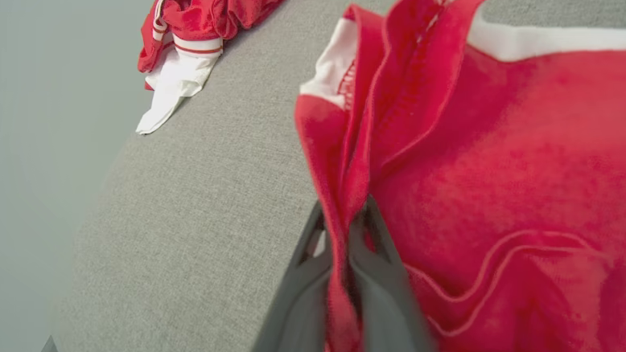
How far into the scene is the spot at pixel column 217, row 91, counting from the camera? 37.4 cm
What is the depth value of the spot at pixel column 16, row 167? 88.6 cm
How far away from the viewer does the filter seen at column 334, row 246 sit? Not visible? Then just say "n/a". n/a
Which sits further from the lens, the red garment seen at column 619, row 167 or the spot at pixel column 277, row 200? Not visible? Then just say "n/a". the spot at pixel column 277, row 200
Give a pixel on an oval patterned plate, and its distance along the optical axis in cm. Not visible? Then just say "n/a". n/a
